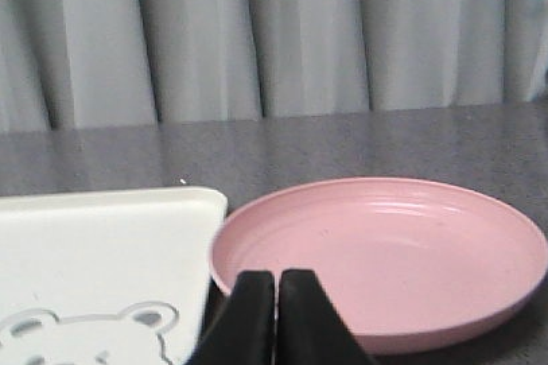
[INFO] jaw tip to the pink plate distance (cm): 30.7
